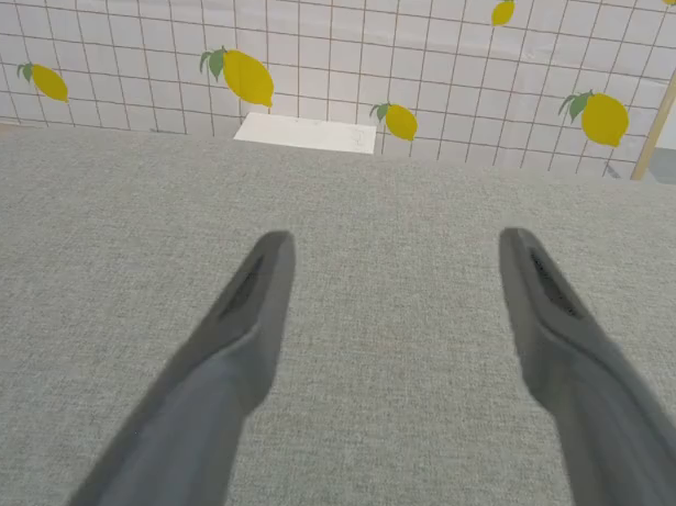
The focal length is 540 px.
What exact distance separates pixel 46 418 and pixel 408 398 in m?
0.14

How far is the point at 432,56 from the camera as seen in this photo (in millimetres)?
805

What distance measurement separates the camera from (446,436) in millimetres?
207

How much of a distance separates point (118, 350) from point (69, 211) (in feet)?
0.40

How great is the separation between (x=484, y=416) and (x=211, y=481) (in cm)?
16.1

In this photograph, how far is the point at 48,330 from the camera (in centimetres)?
24.4

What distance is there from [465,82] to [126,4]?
0.54 meters

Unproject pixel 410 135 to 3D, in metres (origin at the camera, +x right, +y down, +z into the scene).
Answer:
(0.125, -0.204, 0.898)

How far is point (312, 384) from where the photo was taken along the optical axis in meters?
0.22

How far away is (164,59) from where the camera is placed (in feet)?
2.84

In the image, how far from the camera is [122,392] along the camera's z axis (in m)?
0.22

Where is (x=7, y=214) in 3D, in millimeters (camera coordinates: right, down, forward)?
(-190, -23, 316)

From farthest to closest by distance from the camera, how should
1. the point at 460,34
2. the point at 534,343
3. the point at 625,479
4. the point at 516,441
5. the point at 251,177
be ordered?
the point at 460,34 > the point at 251,177 > the point at 516,441 > the point at 534,343 > the point at 625,479

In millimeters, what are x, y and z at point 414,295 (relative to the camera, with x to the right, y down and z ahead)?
(38, 21, 266)

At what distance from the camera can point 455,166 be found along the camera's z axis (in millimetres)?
382

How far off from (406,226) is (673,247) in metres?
0.16

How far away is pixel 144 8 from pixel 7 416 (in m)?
0.77

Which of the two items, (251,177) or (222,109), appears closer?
(251,177)

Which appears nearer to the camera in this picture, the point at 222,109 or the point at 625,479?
the point at 625,479

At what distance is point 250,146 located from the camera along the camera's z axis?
1.330ft

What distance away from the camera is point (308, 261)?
283mm

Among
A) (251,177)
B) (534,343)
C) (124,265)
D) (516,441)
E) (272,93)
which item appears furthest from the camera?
(272,93)
